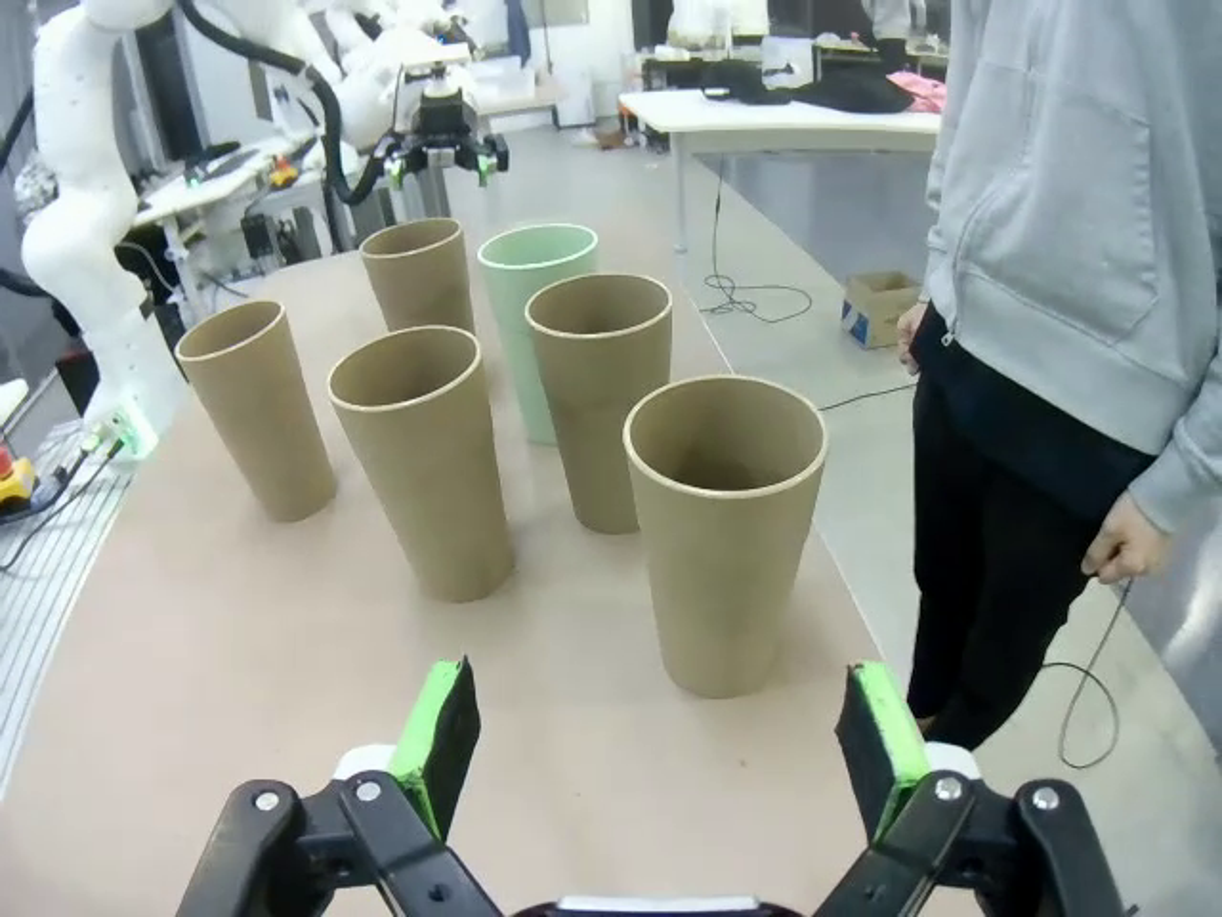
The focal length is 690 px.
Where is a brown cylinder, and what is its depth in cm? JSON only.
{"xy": [596, 342], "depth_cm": 36.4}
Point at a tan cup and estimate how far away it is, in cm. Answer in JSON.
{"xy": [239, 354], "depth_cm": 40.9}
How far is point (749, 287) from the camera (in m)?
2.912
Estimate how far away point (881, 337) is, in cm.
240.9
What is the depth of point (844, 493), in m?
1.829
